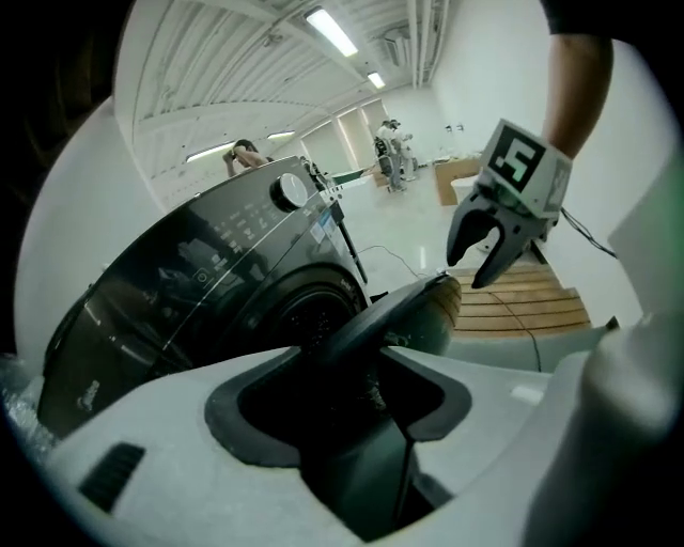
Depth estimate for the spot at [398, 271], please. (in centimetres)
The depth of the spot at [398, 271] is 154.1 cm.
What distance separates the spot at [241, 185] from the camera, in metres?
The camera sees the spot at [241, 185] at a depth of 0.187 m.
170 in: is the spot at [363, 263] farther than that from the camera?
No.
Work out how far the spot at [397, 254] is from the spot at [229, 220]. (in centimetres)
The spot at [229, 220] lies at a distance from the spot at [397, 254] of about 175.3 cm.
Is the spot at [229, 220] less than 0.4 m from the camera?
Yes.
